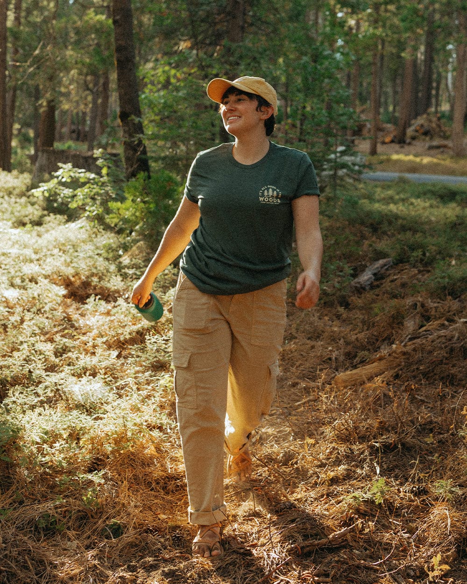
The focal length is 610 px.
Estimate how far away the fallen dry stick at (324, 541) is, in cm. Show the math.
Edge pixels: (293, 547), (360, 523)
Physical size ≈ 35.6 cm
Size in the image = √((360 - 293)² + (547 - 523)²) = 71 px
Distance from the camera = focal length · physical size / size in the image = 610 · 35.6 / 71 = 305.9 cm
